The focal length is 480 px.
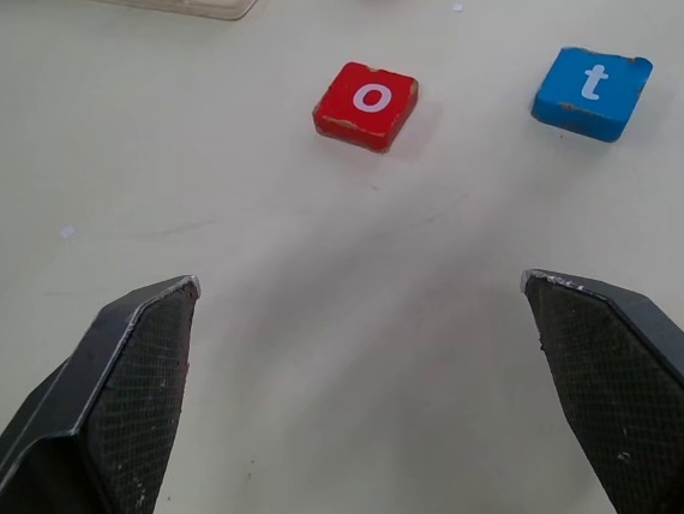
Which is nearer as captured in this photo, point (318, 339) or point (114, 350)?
point (114, 350)

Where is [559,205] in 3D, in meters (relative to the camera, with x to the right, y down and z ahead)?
(0.068, -0.016, 0.150)

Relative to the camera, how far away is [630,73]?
15.7 centimetres

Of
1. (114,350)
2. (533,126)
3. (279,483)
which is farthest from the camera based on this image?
(533,126)

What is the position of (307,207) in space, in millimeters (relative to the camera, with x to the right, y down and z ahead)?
(-12, -17, 164)

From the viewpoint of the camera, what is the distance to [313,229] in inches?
6.29

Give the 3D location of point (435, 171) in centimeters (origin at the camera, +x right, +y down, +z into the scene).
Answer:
(3.2, -2.9, 16.4)

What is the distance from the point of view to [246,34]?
211 mm

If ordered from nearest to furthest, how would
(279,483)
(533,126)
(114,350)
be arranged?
(114,350)
(279,483)
(533,126)

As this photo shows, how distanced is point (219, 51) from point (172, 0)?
50 millimetres

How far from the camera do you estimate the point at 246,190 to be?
0.171 m

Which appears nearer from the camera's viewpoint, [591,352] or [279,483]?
[591,352]

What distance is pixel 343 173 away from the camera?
0.554 ft

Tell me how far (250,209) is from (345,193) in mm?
34

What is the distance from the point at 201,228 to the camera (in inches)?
6.54

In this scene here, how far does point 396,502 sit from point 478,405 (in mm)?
32

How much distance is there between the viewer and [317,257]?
154mm

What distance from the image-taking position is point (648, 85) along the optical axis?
16.7 cm

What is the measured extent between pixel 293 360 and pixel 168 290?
61 mm

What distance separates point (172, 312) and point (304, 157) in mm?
103

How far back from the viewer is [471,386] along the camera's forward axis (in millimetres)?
125

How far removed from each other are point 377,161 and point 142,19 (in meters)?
0.149
